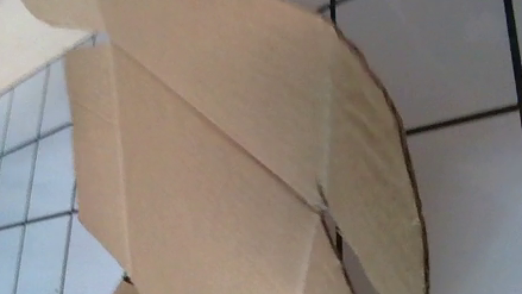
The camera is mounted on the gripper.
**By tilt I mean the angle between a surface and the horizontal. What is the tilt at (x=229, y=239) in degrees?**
31

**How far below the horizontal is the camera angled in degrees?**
46

